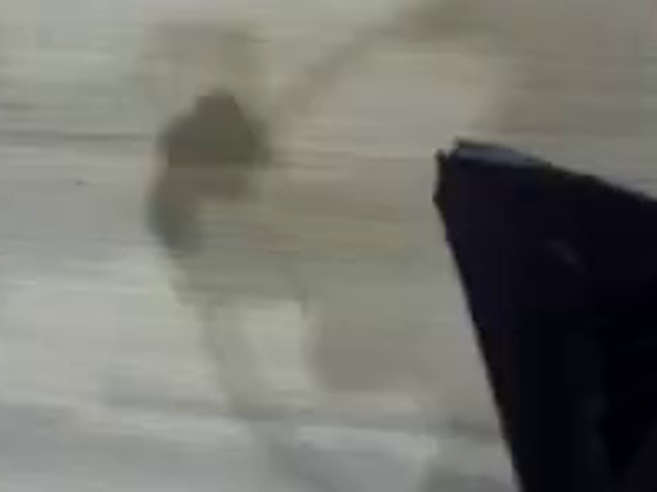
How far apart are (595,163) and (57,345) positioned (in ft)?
0.646

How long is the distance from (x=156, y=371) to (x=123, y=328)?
1.9 centimetres

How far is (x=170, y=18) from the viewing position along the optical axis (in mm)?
417

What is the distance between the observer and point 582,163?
423 millimetres

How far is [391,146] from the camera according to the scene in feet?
1.386

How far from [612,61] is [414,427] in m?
0.142

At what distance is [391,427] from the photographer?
1.427 feet

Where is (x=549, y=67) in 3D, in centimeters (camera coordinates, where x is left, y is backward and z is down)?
(-7.4, -41.9, -6.1)

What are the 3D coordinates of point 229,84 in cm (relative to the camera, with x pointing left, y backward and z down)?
(3.5, -42.0, -5.7)

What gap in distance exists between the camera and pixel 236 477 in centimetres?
43.8

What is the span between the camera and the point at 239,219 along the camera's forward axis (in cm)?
42.6

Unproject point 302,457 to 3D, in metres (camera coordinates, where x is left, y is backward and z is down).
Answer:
(0.011, -0.437, 0.073)

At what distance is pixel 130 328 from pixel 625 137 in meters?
0.182

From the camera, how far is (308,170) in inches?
16.68

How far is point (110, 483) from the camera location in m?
0.439

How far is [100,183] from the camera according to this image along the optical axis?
0.425 metres

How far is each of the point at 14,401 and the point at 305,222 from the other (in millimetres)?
123
